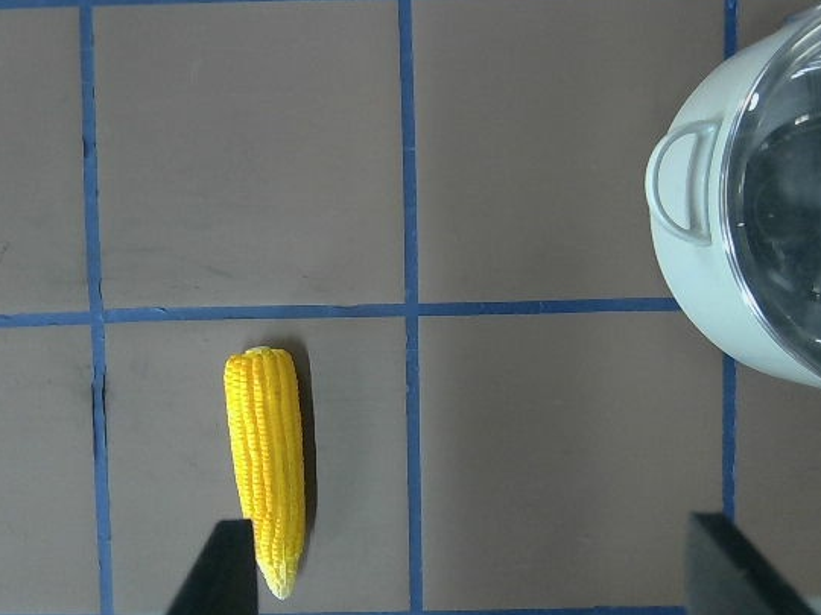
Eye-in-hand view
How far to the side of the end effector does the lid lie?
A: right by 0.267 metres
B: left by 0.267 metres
A
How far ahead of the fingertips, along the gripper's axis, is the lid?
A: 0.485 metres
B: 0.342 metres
B
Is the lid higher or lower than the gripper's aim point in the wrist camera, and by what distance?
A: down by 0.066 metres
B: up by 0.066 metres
B
